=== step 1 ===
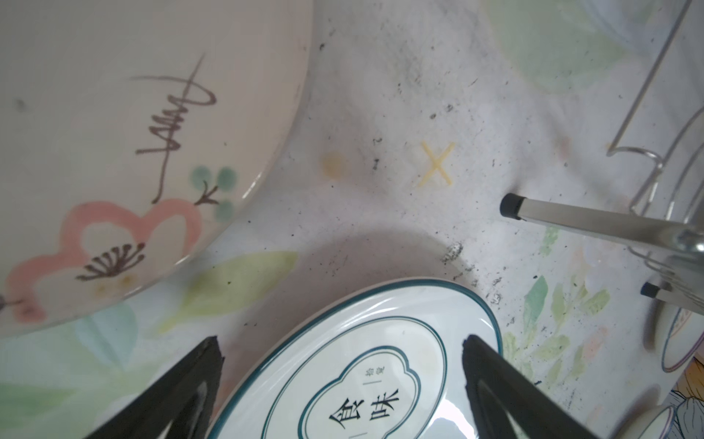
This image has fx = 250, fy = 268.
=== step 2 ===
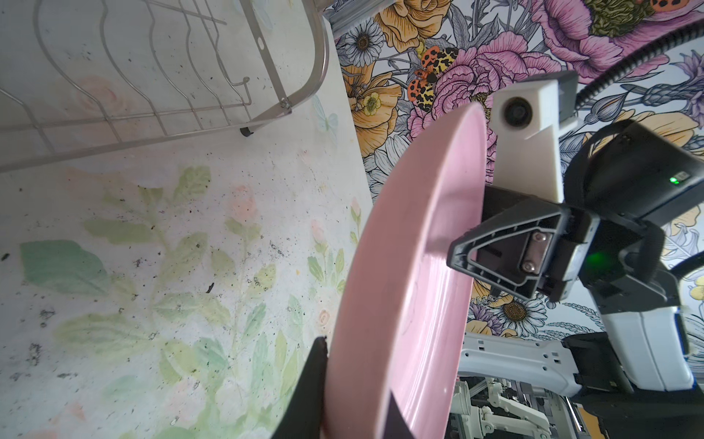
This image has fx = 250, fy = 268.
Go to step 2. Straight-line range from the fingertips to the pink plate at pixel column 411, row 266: 5.3 cm.
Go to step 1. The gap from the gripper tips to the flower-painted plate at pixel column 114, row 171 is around 10.1 cm.
